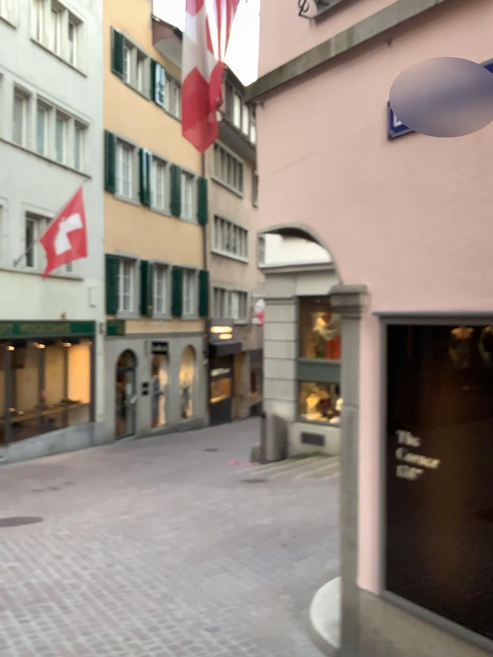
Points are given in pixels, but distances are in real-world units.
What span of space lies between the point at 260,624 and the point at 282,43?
393cm

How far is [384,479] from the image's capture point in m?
3.64

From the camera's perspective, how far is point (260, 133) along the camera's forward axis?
185 inches

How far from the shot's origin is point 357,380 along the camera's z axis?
12.3ft

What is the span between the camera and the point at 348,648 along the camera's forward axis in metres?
3.83

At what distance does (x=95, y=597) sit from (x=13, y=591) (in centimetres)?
64

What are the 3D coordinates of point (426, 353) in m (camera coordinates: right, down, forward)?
(0.93, 0.13, 3.32)

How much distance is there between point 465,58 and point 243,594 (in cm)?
389

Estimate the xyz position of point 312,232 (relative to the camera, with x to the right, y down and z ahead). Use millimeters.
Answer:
(419, -608, 4137)

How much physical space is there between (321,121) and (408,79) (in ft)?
2.40

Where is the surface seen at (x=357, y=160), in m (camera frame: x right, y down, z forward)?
(0.64, -0.97, 3.75)

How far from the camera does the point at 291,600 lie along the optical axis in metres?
4.75

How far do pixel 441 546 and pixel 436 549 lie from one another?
5 cm

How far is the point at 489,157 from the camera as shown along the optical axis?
9.76 ft

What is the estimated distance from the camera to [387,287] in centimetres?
357

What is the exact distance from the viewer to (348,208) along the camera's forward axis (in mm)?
3834

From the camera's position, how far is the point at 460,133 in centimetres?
313
